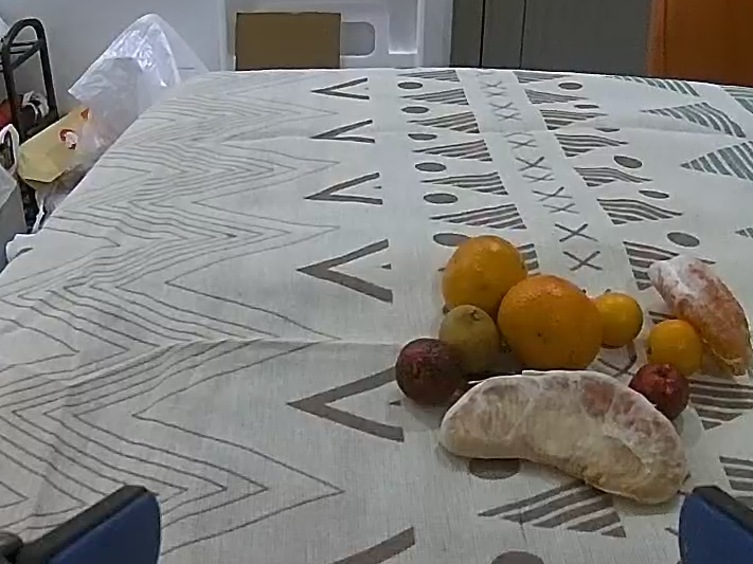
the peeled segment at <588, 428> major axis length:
83 mm
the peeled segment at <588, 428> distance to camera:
275 mm
